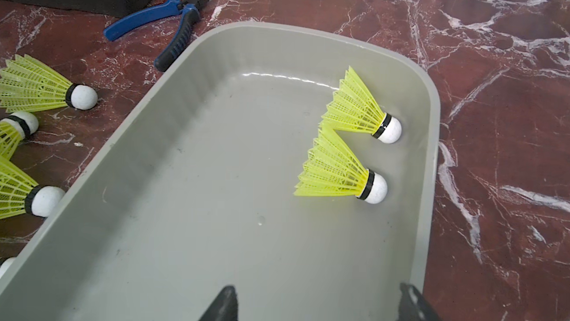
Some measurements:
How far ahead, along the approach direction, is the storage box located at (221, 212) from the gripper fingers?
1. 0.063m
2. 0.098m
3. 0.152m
3
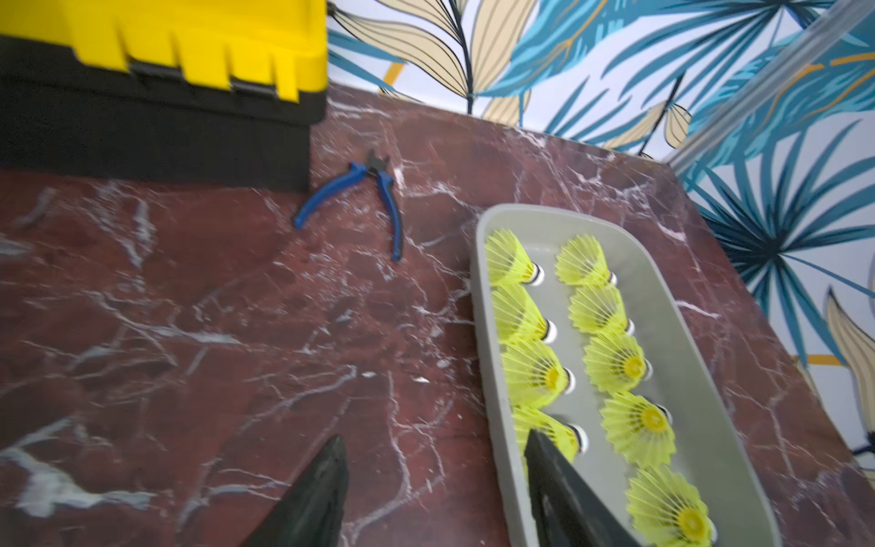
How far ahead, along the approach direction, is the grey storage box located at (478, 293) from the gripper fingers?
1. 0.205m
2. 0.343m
1
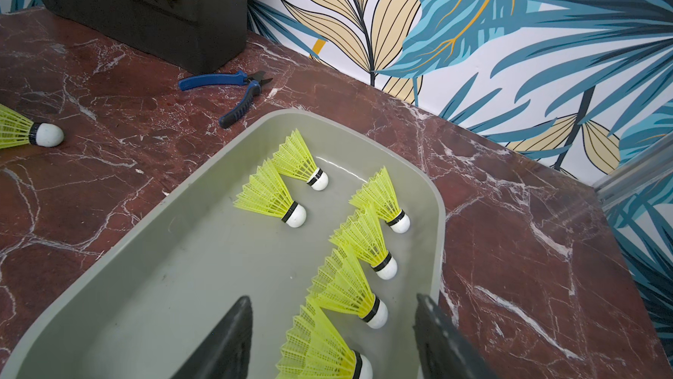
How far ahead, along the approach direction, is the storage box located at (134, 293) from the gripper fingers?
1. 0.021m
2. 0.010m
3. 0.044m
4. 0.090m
4
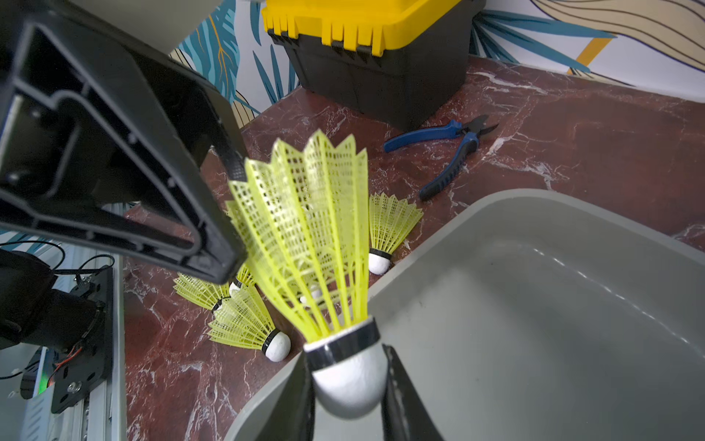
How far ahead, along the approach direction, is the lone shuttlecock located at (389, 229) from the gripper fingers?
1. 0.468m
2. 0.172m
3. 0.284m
2
